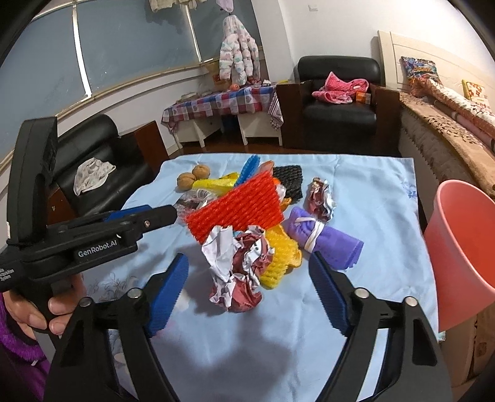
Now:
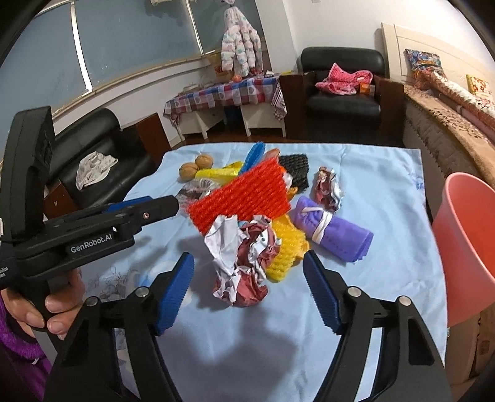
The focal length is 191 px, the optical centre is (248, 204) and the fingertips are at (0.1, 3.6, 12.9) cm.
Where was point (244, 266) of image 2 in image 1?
[239, 274]
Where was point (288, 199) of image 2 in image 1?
[282, 210]
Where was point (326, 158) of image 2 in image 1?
[320, 168]
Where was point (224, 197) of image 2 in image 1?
[220, 208]
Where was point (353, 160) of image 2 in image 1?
[347, 171]
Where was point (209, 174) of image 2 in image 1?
[206, 184]
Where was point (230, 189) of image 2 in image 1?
[226, 200]
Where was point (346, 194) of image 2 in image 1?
[339, 204]
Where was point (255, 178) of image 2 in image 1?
[249, 191]
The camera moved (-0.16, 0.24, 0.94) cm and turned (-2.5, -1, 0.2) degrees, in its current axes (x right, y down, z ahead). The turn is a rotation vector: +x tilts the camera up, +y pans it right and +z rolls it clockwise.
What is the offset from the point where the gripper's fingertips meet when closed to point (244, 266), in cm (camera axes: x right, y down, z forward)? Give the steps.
Same point in image 1: (239, 274)
Lens distortion: small
With the camera's turn undone = (239, 274) rotated by (2.5, 1, -0.2) degrees = (243, 265)
Disparity in x = 243 - 244 = -1 px, too small to triangulate
Depth by eye ≈ 15.4 cm
Right of the camera ≈ -0.3 cm
Down from the camera ≈ 5.2 cm
From the fingertips = (right, down, depth) - fingertips = (-0.3, 5.2, 15.4) - (0.1, 3.6, 12.9) = (-0.4, 1.6, 2.5) cm
Between the fingers? no
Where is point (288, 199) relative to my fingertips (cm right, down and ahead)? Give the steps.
Same point in image 1: (282, 210)
Lens distortion: small
With the camera's turn undone = (282, 210) rotated by (2.5, 1, -0.2) degrees = (285, 202)
Disparity in x = 285 - 288 = -3 px, too small to triangulate
Depth by eye ≈ 23.2 cm
Right of the camera ≈ 5.0 cm
Down from the camera ≈ -0.7 cm
From the fingertips = (right, down, depth) - fingertips = (5.0, -0.7, 23.2) - (0.1, 3.6, 12.9) = (4.9, -4.3, 10.3) cm
Between the fingers? no
